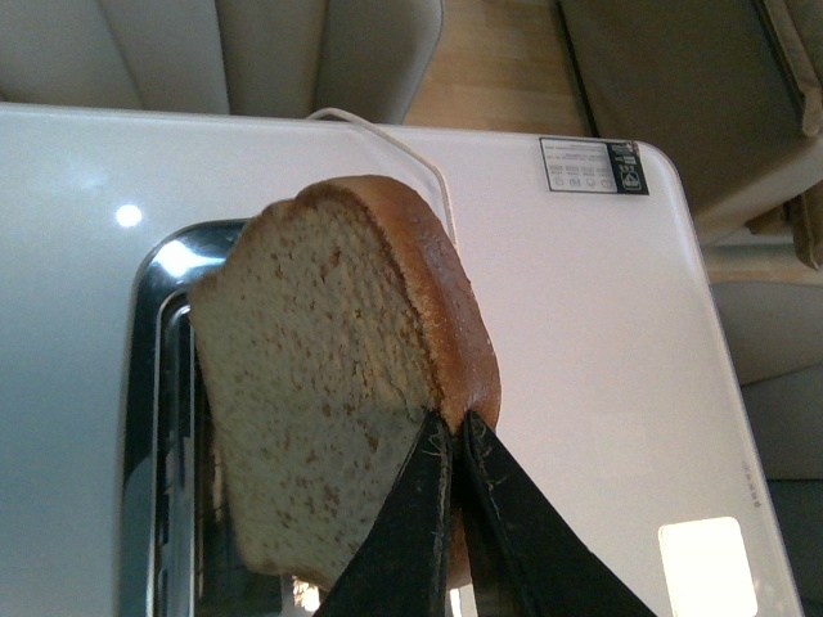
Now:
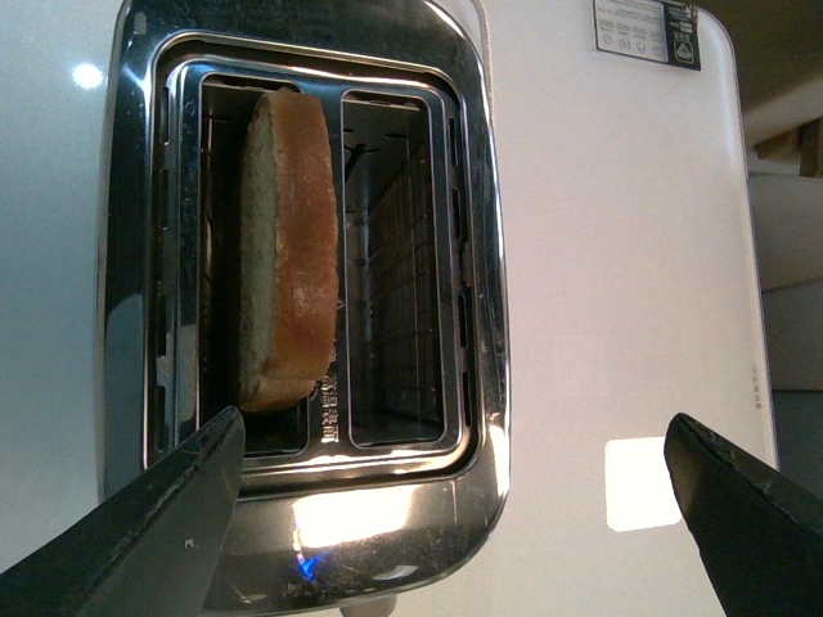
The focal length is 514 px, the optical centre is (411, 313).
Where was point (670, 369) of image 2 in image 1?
[658, 475]
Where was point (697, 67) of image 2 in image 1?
[645, 192]
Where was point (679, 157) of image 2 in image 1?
[640, 273]
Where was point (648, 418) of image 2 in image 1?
[642, 526]
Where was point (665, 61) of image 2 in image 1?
[615, 191]
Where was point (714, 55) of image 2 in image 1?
[660, 180]
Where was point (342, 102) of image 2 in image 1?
hidden
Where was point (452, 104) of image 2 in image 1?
hidden
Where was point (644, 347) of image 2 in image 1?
[629, 456]
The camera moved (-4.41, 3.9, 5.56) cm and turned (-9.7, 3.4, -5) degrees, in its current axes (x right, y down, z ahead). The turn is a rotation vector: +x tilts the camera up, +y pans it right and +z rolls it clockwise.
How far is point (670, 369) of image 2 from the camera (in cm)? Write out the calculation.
In image 1: (658, 475)
Lens distortion: small
With the camera's turn undone = (658, 475) rotated by (9.7, -3.4, 5) degrees = (602, 399)
Disparity in x = 602 - 670 = -68 px
Pixels from centre = 602 - 411 = 191 px
Depth = (focal length · move right - pixels from centre · move ahead) / disparity = (514 · (-4.41) - 191 · 5.56) / (-68) = (-2266.74 - 1061.96) / (-68) = -3328.7 / (-68) = 49.0 cm
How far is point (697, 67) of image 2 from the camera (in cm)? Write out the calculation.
In image 1: (645, 192)
Lens distortion: small
With the camera's turn undone = (645, 192) rotated by (9.7, -3.4, 5) degrees = (634, 121)
Disparity in x = 634 - 697 = -63 px
Pixels from centre = 634 - 411 = 223 px
Depth = (focal length · move right - pixels from centre · move ahead) / disparity = (514 · (-4.41) - 223 · 5.56) / (-63) = (-2266.74 - 1239.88) / (-63) = -3506.62 / (-63) = 55.7 cm
